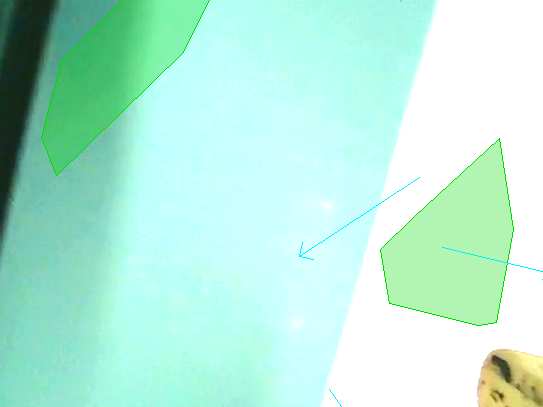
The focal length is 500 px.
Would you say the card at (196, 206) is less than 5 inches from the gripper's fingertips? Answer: Yep.
